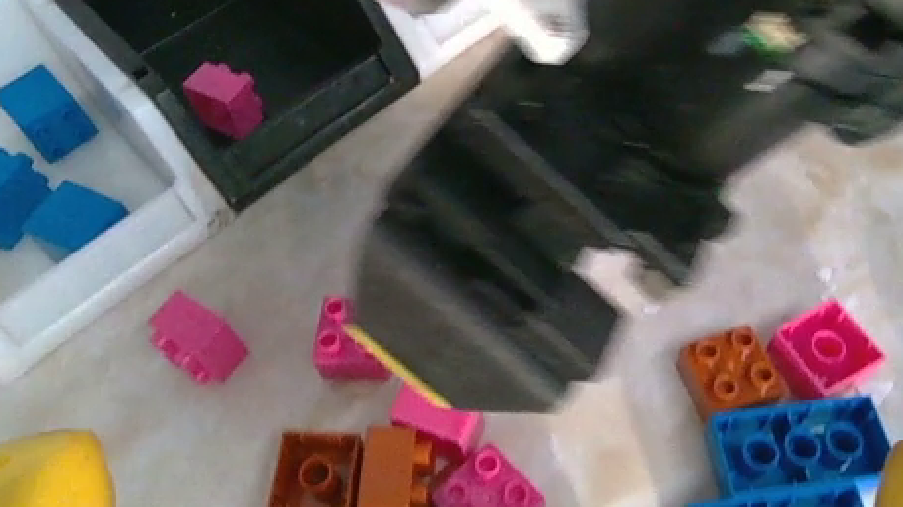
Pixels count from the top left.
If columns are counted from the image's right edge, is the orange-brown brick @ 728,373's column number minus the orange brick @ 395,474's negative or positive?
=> Negative.
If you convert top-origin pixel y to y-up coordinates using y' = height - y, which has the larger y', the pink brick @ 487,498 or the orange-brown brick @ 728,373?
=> The orange-brown brick.
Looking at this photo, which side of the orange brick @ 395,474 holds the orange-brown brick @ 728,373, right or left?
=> Right.
